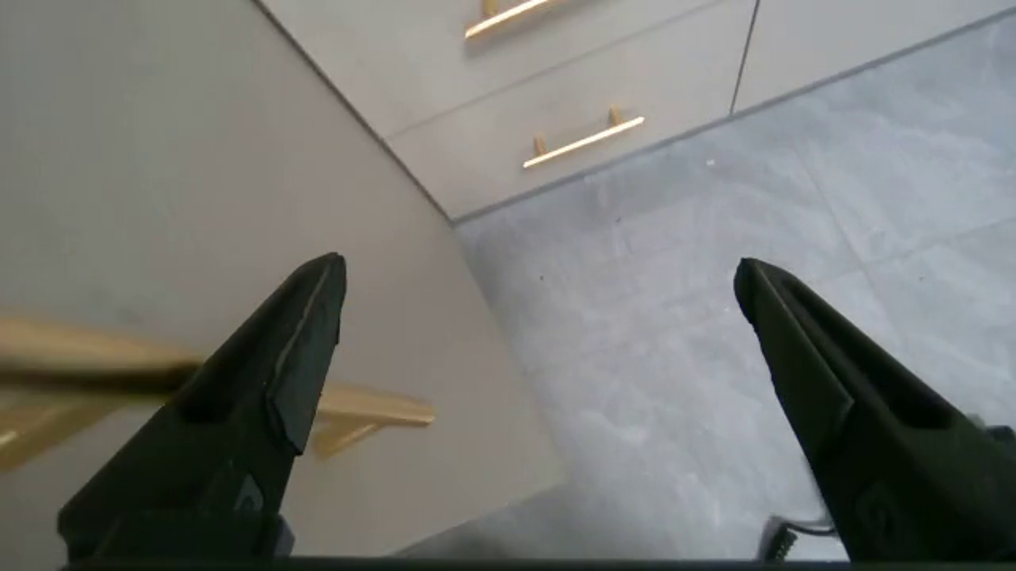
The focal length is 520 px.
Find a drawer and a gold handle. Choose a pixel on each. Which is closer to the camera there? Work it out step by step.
Drawer: at (664, 73), depth ≈ 52.9 cm
Gold handle: at (545, 156), depth ≈ 60.6 cm
Comparison: 52.9 < 60.6
Closer: drawer
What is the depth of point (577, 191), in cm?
83.3
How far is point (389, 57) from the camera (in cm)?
43.2
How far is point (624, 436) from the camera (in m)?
0.71
